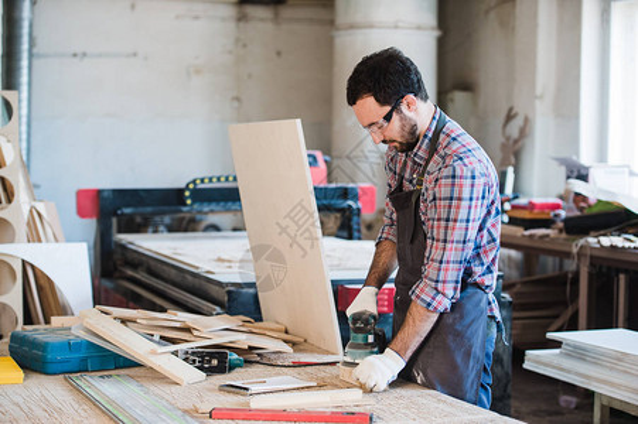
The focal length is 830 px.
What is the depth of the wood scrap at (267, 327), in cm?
269.1
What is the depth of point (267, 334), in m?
2.602
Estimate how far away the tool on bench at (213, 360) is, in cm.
225.6
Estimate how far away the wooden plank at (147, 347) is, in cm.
218.8
